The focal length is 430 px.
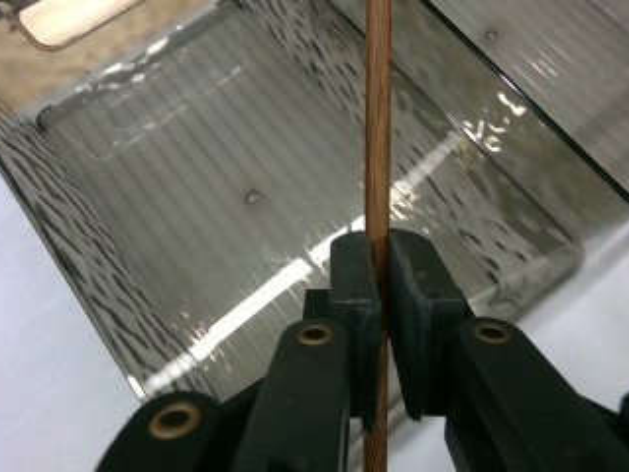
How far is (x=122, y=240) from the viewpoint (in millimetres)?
243

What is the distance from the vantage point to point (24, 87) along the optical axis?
0.252 metres

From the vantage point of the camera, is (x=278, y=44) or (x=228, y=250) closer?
(x=228, y=250)

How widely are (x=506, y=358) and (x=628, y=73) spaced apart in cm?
28.3

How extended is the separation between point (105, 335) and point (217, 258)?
3.55 inches

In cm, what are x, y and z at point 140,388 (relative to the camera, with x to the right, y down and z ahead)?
(-5.8, 5.1, 14.7)

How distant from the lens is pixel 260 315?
0.225 metres

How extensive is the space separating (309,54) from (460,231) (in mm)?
132

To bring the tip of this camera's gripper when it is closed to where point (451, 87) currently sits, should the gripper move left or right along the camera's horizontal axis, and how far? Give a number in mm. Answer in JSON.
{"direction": "right", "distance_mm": 51}

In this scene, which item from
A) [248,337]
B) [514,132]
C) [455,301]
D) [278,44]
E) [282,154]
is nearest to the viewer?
[455,301]

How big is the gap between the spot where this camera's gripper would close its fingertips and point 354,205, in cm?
13.0

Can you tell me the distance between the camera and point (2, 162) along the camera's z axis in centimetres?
17.9

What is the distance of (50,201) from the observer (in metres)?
0.195

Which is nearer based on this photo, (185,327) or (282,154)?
(185,327)

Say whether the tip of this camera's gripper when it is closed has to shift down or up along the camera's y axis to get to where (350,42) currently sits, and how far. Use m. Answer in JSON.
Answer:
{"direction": "up", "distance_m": 0.098}

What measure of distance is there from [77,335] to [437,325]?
0.712ft

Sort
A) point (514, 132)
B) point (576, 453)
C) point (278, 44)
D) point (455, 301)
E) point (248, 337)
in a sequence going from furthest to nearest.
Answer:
point (278, 44), point (248, 337), point (514, 132), point (455, 301), point (576, 453)

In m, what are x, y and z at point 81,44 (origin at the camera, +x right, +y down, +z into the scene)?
(-0.136, -0.112, 0.258)

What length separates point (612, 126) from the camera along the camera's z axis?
24.4 centimetres

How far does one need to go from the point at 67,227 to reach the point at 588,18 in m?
0.330

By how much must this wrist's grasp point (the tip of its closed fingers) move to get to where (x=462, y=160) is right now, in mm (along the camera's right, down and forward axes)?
(47, -40, 66)

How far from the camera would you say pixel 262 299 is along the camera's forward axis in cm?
22.7

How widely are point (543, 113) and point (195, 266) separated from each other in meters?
0.184

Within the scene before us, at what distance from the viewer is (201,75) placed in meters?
0.273

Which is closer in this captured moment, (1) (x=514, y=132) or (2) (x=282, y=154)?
(1) (x=514, y=132)

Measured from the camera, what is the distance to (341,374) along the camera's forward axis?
0.200ft

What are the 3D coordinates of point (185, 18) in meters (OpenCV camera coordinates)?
(-0.084, -0.143, 0.285)
